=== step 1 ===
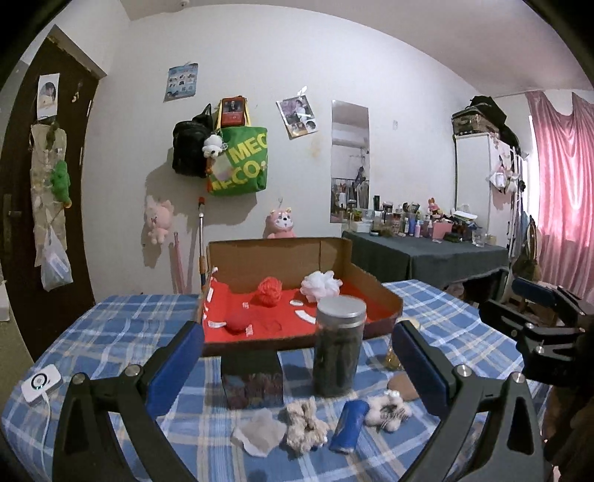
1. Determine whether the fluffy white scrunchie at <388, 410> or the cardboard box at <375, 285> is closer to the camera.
Pretty sure it's the fluffy white scrunchie.
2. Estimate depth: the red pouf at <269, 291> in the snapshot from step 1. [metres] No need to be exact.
0.49 m.
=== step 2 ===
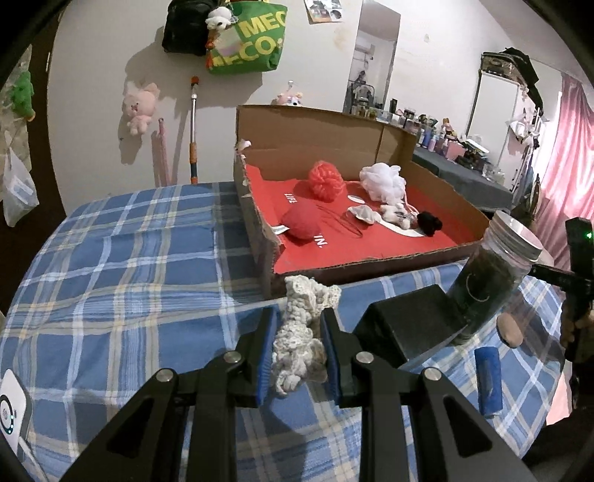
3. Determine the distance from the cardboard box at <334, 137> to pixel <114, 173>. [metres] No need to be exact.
Estimated: 1.21 m.
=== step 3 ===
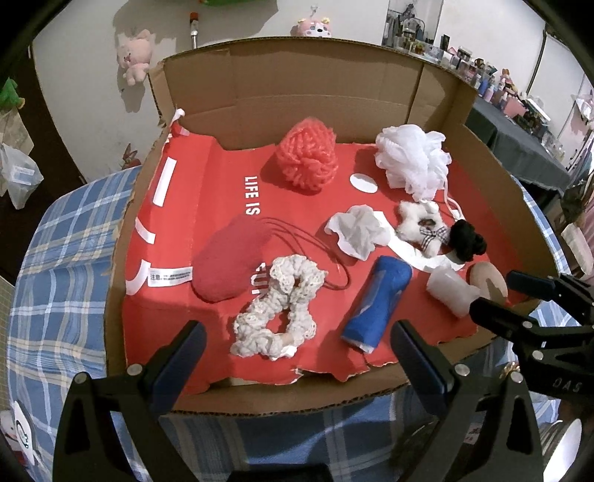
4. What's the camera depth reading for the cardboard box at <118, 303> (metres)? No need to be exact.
Around 0.10 m.
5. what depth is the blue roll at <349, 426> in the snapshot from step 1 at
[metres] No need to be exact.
Close to 0.19 m.
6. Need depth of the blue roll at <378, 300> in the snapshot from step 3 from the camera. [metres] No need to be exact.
Estimated at 0.15 m.
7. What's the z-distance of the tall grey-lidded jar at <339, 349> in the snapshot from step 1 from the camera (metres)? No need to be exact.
The camera is 0.24 m from the tall grey-lidded jar at <339, 349> in the snapshot from step 1.
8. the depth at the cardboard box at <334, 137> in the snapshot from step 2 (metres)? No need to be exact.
Its depth is about 0.37 m.
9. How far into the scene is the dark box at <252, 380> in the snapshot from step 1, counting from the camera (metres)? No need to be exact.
The depth is 0.22 m.
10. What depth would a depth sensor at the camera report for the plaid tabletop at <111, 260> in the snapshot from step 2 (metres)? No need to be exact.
Roughly 0.20 m.
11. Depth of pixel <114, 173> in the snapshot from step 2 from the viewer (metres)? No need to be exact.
Somewhere near 0.89 m.
